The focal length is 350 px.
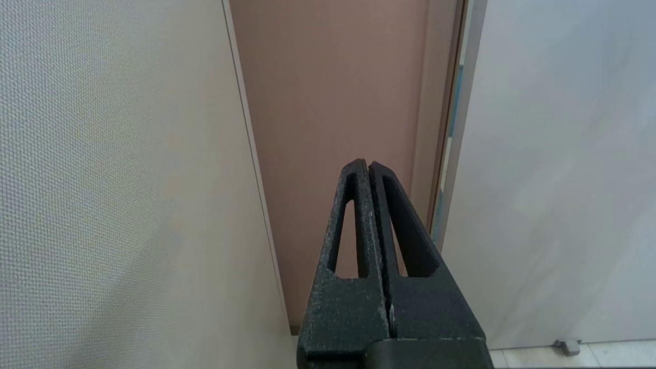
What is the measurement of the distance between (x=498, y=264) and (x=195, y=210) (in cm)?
52.6

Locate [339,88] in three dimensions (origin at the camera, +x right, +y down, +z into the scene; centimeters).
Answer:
(1.8, -14.5, 53.8)

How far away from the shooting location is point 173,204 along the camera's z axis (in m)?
0.280

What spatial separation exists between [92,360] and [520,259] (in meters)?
0.626

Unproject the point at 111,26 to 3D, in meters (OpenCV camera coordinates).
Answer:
(-0.127, -0.093, 0.209)

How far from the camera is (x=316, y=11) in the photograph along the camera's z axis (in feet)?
1.576

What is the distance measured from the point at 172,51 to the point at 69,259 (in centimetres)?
17.7

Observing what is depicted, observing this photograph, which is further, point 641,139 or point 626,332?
point 626,332

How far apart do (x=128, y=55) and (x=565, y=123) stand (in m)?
0.510

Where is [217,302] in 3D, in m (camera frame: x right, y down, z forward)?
(-0.117, 0.126, 0.375)

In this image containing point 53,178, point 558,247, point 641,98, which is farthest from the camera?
point 558,247

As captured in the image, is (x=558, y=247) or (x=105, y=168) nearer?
(x=105, y=168)

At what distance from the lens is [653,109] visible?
0.454 metres

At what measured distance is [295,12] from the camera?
0.482 meters

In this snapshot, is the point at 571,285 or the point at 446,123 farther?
the point at 571,285

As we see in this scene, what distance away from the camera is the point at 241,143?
0.466m

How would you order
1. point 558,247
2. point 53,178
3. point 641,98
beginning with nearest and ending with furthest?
point 53,178
point 641,98
point 558,247

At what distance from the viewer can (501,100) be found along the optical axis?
455mm

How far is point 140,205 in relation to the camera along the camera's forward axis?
0.235 m

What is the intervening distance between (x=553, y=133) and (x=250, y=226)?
44.1 cm

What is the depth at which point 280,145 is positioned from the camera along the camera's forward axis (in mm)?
594

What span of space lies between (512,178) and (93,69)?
0.519 m

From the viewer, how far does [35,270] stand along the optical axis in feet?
0.513
